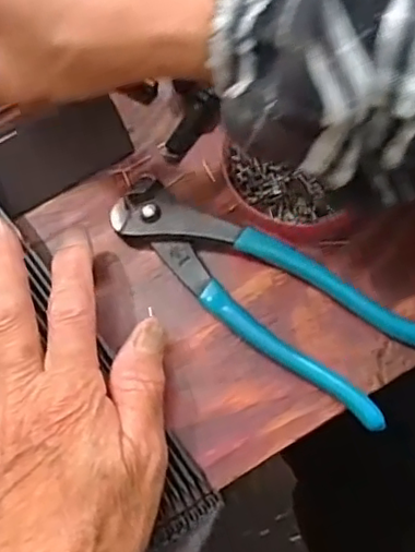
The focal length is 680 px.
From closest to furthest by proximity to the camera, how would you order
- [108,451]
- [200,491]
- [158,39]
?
[158,39], [108,451], [200,491]

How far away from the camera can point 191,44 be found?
24.7cm

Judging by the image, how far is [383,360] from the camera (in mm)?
319

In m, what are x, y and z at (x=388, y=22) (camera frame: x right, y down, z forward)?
(0.062, -0.087, 0.225)

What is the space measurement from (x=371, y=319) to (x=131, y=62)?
159 mm

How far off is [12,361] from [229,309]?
0.10 metres

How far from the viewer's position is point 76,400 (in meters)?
0.28

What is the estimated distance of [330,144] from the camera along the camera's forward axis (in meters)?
0.24

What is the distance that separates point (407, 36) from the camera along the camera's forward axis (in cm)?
22.6

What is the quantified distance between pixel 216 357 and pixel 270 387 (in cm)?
2.9

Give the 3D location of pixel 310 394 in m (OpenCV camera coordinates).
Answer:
(0.048, 0.055, 0.317)

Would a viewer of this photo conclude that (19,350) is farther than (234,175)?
No

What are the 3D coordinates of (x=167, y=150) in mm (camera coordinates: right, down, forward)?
(-21, -67, 360)

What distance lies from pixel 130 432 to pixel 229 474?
0.182ft

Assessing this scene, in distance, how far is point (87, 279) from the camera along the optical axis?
0.31m

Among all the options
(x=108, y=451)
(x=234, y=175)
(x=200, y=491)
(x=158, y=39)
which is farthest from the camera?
(x=234, y=175)

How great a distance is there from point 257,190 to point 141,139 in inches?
2.83

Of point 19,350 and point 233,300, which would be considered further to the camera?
point 233,300

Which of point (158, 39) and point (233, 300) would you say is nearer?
point (158, 39)

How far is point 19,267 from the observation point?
311mm

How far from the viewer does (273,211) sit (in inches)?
13.49

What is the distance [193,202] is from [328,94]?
5.57 inches

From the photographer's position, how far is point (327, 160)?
0.24 metres
